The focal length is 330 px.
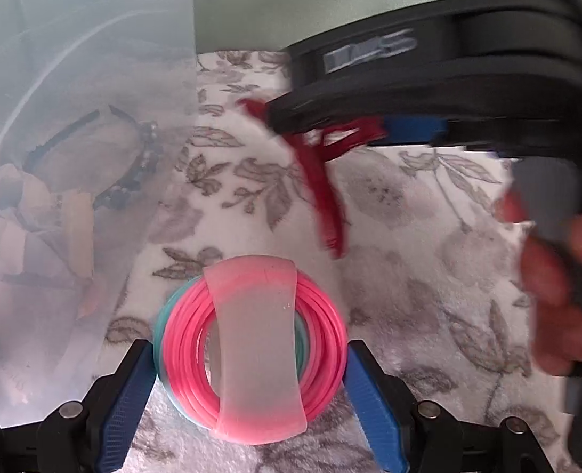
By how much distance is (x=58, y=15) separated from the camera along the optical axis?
0.191 ft

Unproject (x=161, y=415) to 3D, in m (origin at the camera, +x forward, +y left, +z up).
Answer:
(0.114, 0.053, -0.075)

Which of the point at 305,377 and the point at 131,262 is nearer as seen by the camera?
the point at 305,377

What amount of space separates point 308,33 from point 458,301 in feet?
0.954

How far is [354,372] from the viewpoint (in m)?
0.099

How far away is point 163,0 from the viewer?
12.6 cm

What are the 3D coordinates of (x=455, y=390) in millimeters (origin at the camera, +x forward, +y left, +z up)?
(131, -82, -71)

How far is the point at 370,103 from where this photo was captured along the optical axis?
0.079m

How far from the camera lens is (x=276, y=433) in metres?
0.095

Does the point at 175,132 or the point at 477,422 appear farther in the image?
the point at 175,132

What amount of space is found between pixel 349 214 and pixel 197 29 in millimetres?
269

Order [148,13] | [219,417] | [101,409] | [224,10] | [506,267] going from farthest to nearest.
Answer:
[224,10] > [506,267] > [148,13] > [219,417] > [101,409]

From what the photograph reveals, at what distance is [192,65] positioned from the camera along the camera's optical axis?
21.0 cm

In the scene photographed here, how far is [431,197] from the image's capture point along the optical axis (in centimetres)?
21.1

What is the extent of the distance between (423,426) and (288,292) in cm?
6.2

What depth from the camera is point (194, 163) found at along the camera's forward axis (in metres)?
0.213

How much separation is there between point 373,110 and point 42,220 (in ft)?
0.345

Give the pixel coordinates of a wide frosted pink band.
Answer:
[256, 347]
